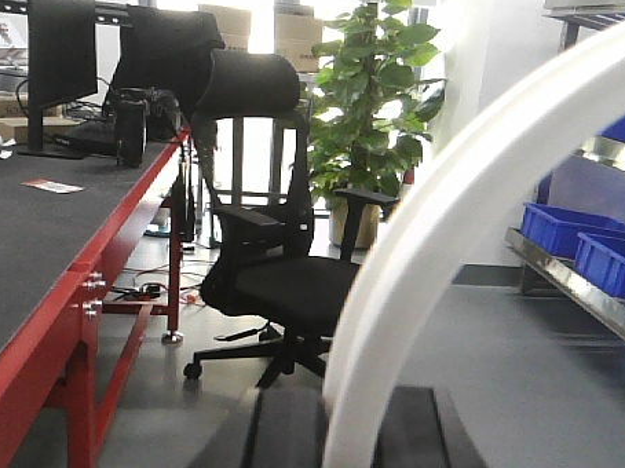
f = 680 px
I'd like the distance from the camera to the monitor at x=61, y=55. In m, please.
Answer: 1.81 meters.
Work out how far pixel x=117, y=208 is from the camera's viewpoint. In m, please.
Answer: 1.47 meters.
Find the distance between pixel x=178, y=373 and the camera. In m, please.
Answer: 2.28 meters.
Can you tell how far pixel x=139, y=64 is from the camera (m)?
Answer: 2.50 meters.
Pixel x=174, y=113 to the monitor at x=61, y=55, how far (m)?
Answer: 0.50 meters.
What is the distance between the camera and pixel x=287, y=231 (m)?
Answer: 2.35 meters.
